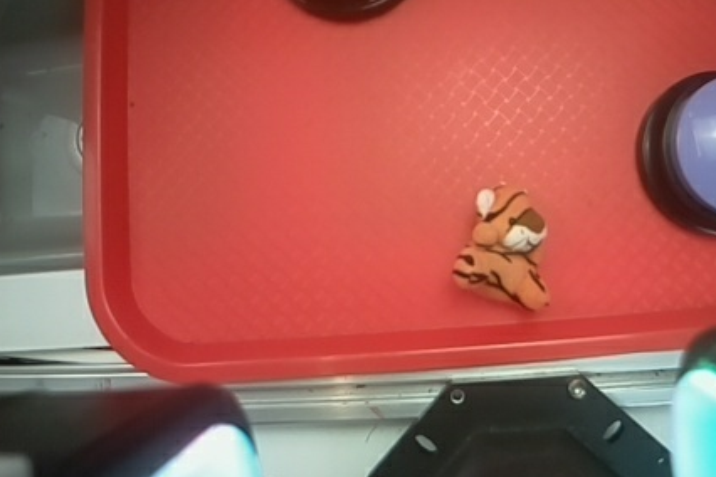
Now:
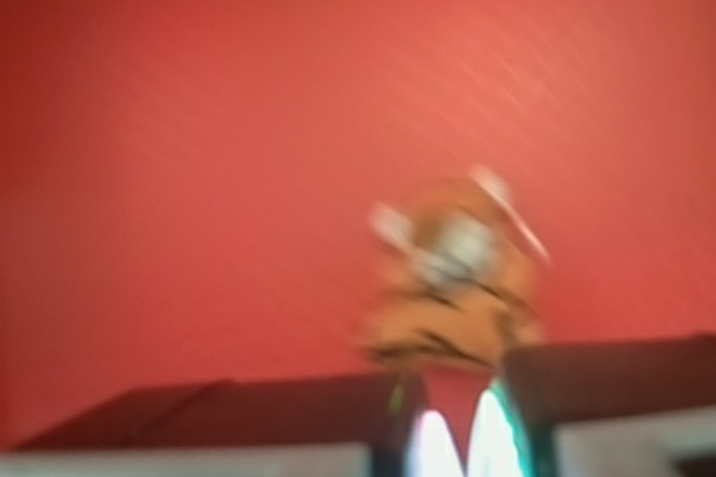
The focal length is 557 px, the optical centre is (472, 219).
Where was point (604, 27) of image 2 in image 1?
[548, 86]
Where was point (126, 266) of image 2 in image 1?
[229, 197]
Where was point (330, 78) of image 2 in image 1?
[374, 96]
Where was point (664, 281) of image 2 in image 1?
[567, 248]
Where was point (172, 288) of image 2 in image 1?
[257, 214]
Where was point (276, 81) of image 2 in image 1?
[340, 94]
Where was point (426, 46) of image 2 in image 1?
[435, 84]
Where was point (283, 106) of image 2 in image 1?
[342, 110]
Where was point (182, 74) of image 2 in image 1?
[281, 82]
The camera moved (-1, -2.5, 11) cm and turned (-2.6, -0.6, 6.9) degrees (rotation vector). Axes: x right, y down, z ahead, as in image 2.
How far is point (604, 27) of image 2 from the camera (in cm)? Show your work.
Match in image 1: (548, 86)
Lens distortion: small
With the camera's turn undone = (548, 86) rotated by (2.6, 0.6, -6.9) degrees = (537, 50)
Shift in x = 537 - 604 = -67 px
Pixels from centre = 537 - 472 = 65 px
Depth = (focal length · move right - pixels from centre · move ahead) / shift = (557 · (-1) - 65 · 11) / (-67) = (-557 - 715) / (-67) = -1272 / (-67) = 19.0 cm
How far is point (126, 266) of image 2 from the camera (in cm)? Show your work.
Match in image 1: (229, 197)
Lens distortion: too large to triangulate
Depth ≈ 18.1 cm
